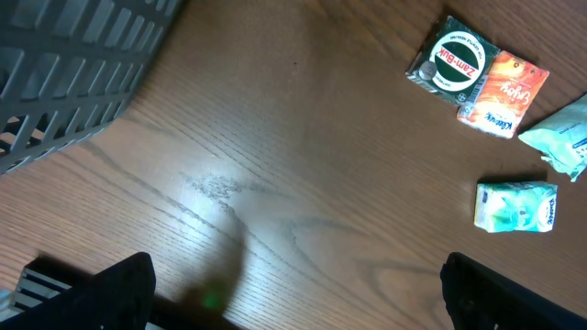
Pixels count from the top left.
Tell me the move, in the camera's own directions (left/right, up/down, forward/back), that brings the green Zam-Buk box at pixel (x=453, y=60) to where the orange box at pixel (x=515, y=78) is. I need it in millimetres.
60 mm right, 17 mm down, 0 mm back.

Where the orange box at pixel (x=515, y=78) is the reference, is the grey basket at pixel (x=80, y=44) right or left of it in the photo?
Left.

When the orange box at pixel (x=515, y=78) is the comparison point, does the grey basket at pixel (x=80, y=44) sit closer to the camera or farther from it?
Closer.

Is the green Zam-Buk box at pixel (x=453, y=60) narrow enough for gripper fingers that max out at 100 mm?
Yes.

Is the orange box at pixel (x=515, y=78) too wide for gripper fingers that max out at 32 mm?
Yes.

